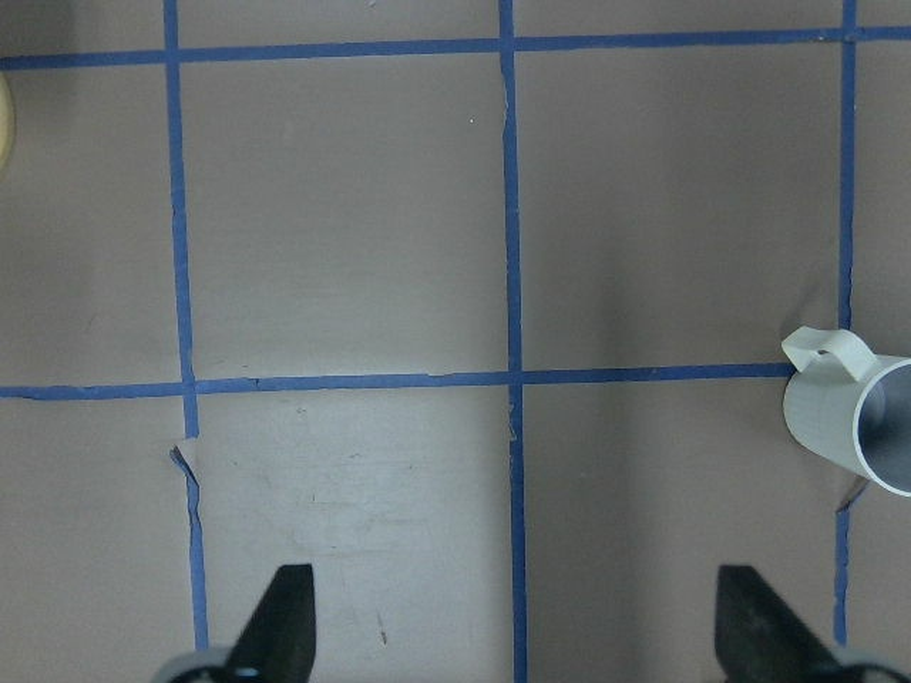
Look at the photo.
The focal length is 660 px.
The cup is at a depth of 0.389 m.
To grasp the cup, the jaws have to slide right.
